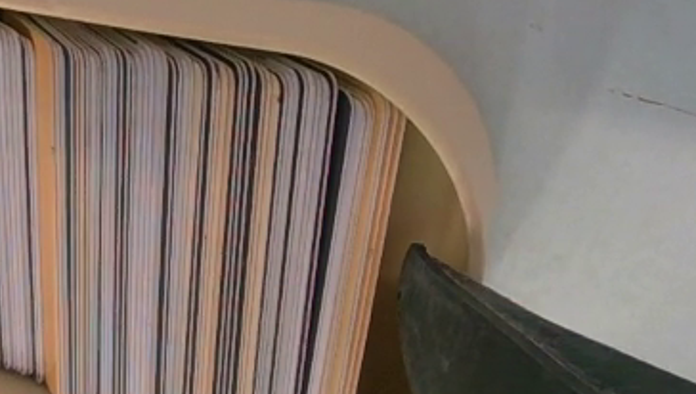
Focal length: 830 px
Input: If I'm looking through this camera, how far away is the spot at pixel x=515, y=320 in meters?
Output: 0.12 metres.
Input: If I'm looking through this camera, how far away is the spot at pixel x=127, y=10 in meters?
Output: 0.14 metres.
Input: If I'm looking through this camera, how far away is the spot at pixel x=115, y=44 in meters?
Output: 0.15 metres.
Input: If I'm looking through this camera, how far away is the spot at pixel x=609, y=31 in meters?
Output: 0.17 metres.
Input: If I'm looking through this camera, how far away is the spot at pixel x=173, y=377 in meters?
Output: 0.17 metres.
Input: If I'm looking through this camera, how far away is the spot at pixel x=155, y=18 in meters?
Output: 0.14 metres.
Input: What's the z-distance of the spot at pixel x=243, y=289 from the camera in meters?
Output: 0.16 metres.
